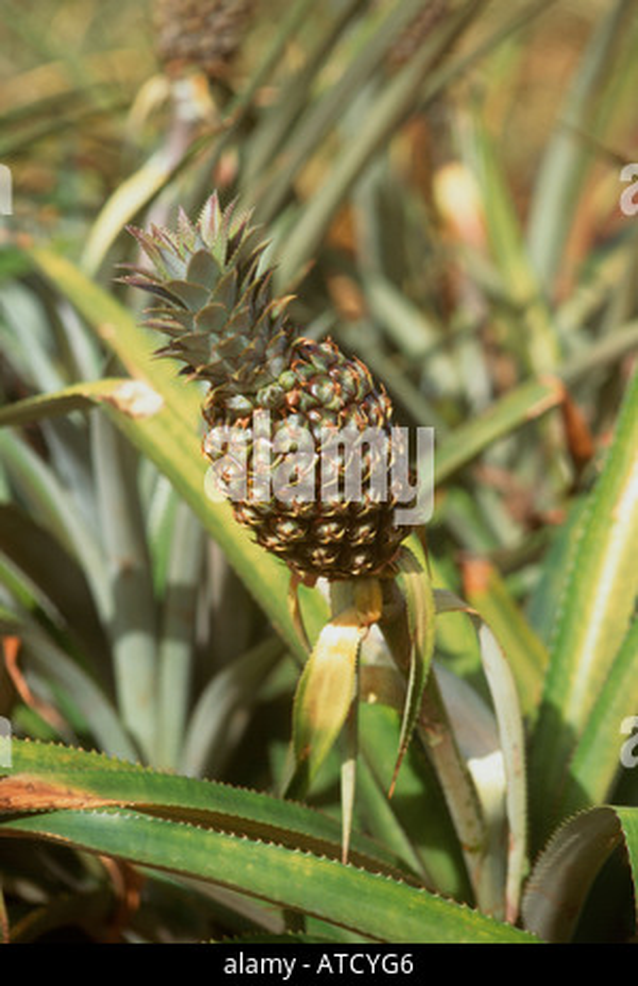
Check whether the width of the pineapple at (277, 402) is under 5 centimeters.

No.

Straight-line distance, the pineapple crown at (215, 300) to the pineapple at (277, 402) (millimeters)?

I get 61 millimeters.

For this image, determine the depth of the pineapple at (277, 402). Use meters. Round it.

0.77 meters.

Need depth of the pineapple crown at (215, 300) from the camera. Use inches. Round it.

Depth: 30 inches.

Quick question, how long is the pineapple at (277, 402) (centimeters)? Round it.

About 21 centimeters.

